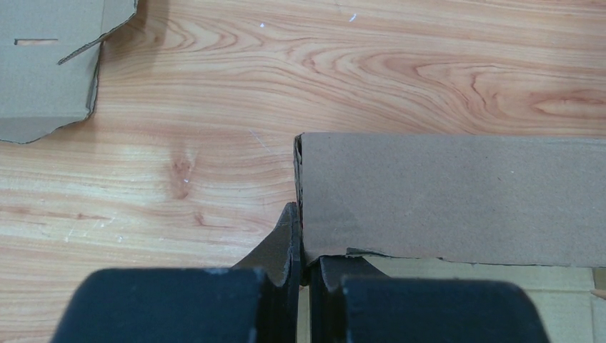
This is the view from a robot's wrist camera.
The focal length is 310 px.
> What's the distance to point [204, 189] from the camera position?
approx. 7.8 inches
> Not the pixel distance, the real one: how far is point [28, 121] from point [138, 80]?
approx. 2.9 inches
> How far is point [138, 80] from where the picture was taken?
approx. 8.3 inches
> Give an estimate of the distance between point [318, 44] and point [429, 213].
approx. 6.2 inches
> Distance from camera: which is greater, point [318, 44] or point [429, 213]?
point [318, 44]
